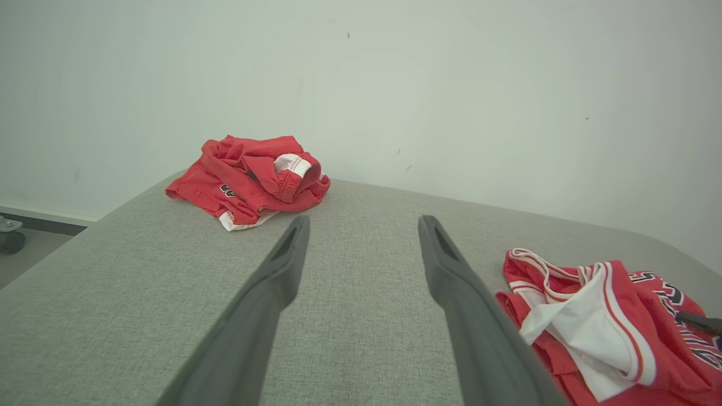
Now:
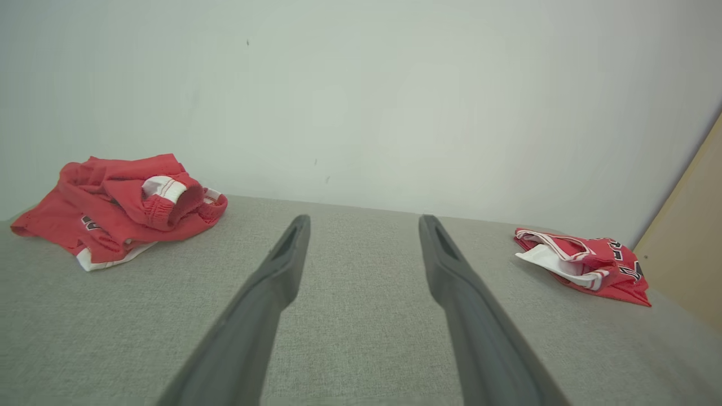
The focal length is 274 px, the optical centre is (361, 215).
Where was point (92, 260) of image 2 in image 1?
[234, 222]
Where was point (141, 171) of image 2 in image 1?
[271, 149]
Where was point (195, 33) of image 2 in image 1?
[303, 26]
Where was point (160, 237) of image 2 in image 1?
[284, 207]
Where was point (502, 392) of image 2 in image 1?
on the gripper
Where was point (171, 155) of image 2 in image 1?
[292, 137]
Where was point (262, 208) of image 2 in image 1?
[357, 190]
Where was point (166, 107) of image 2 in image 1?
[273, 95]
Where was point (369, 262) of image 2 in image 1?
[463, 248]
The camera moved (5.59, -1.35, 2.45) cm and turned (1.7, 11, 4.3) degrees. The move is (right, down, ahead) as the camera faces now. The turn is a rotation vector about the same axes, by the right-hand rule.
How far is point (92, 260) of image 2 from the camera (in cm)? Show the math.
Match in image 1: (234, 222)
Lens distortion: too large to triangulate
Depth ≈ 24.3 cm
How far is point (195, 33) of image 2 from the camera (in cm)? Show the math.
Match in image 1: (303, 26)
Lens distortion: too large to triangulate
Depth ≈ 44.8 cm
